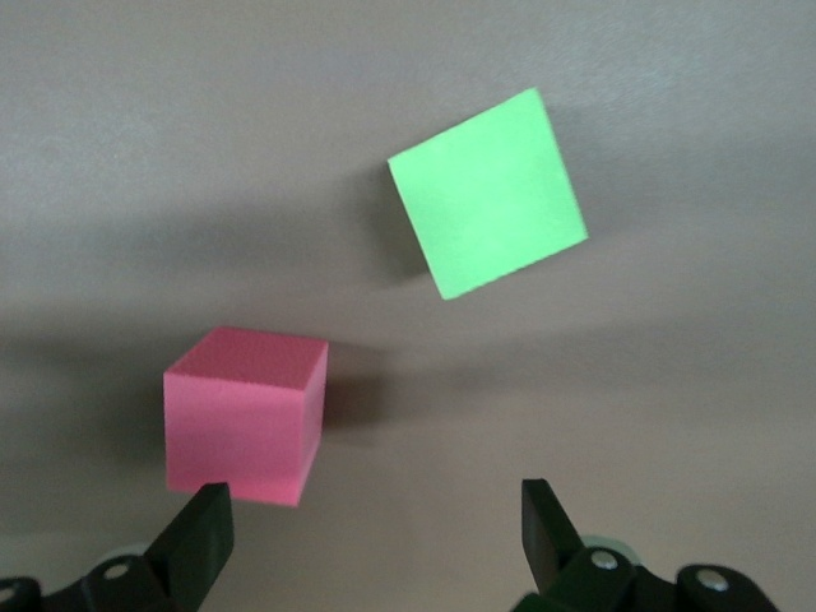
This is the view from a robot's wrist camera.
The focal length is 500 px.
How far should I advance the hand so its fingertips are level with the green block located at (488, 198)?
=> Around 0.030 meters.
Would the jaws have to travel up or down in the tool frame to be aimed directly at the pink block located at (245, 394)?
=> Up.
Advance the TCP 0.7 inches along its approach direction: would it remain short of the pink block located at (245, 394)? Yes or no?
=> Yes.
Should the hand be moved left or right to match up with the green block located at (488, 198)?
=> Right.
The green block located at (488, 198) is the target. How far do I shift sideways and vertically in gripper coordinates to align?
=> Right: 0.040 meters and up: 0.098 meters.
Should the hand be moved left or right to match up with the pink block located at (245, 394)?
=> Left.
